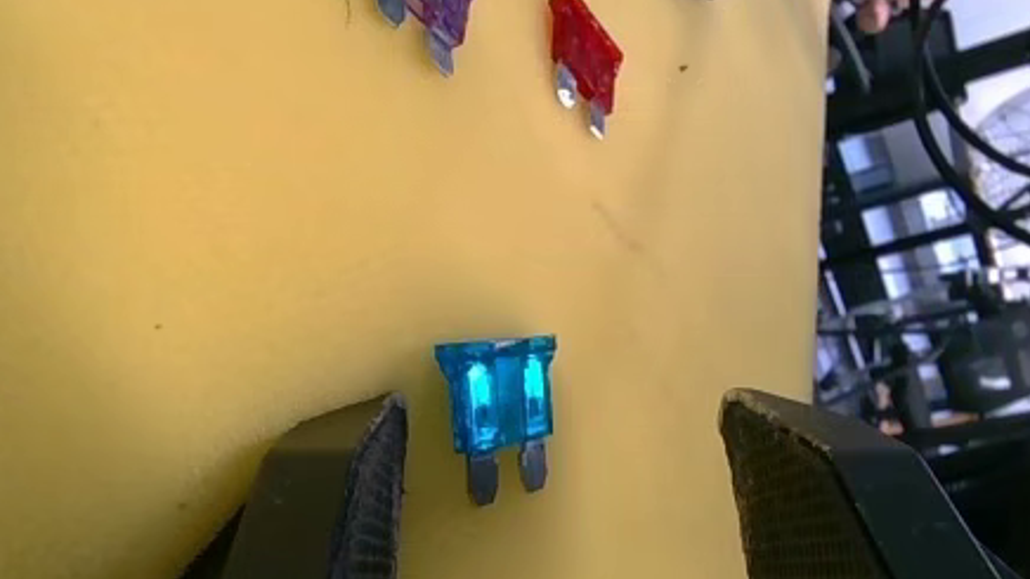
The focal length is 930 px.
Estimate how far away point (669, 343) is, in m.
0.156
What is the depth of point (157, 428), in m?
0.073
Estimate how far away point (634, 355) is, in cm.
14.3
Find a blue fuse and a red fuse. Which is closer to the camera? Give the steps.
Blue fuse: pixel (494, 376), depth ≈ 10.0 cm
Red fuse: pixel (584, 55), depth ≈ 15.1 cm
Compare the depths: 10.0 < 15.1
Closer to the camera: blue fuse
